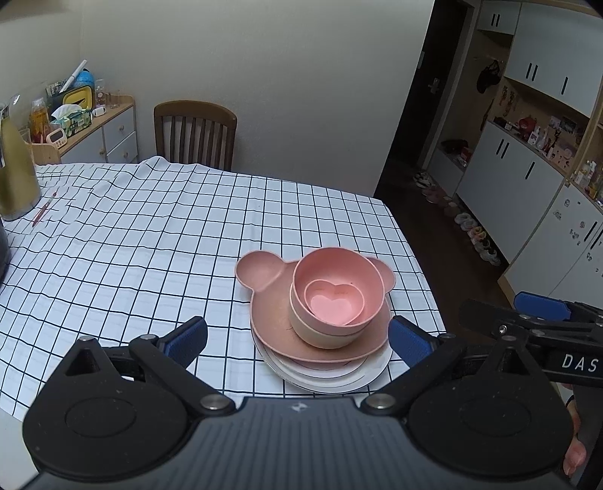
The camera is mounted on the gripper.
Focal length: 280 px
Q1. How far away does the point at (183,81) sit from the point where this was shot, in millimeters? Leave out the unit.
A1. 1035

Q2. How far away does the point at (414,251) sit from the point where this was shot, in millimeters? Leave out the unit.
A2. 1857

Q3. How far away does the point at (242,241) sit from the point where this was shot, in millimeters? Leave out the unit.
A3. 516

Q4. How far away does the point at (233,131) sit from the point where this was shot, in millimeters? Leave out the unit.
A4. 1076

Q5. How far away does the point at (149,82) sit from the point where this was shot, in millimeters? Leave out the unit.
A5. 1007

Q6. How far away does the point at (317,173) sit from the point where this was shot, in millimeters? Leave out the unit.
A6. 1416

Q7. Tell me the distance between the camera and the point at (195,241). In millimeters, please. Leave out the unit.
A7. 495

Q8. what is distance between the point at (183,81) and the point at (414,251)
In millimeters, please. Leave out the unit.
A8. 1741

